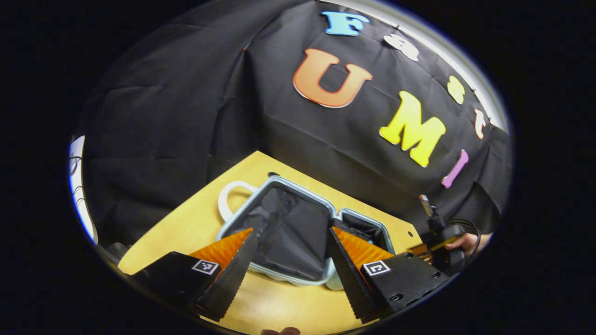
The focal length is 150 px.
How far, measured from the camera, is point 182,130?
449 millimetres

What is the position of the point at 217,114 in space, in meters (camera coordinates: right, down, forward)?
(-0.335, -0.271, 0.528)

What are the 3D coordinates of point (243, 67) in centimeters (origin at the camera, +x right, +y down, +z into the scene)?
(-22.5, -49.7, 46.0)

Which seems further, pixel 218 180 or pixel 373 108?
pixel 373 108

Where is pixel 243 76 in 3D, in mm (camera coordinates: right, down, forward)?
(-223, -451, 482)

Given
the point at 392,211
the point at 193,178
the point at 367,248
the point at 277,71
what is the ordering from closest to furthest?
the point at 367,248, the point at 277,71, the point at 193,178, the point at 392,211

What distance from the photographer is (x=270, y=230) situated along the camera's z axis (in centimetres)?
28.1

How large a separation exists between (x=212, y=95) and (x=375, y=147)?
731mm

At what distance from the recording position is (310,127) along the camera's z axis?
58.7cm

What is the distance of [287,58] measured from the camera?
456 millimetres

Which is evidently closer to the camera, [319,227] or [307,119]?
[319,227]

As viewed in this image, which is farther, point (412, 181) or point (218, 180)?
point (412, 181)

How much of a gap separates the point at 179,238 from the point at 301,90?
659 mm

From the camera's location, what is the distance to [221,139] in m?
0.610

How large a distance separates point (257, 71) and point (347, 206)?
29.20 inches

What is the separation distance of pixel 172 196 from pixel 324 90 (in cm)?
88.9

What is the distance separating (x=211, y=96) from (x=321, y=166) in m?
0.590

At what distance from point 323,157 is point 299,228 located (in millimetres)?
400

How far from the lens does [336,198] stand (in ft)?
1.976

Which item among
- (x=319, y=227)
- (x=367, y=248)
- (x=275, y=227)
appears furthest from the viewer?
(x=319, y=227)

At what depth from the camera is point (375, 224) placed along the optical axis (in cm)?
43.8

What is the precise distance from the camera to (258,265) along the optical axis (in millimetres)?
194

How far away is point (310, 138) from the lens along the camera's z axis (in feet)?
1.990
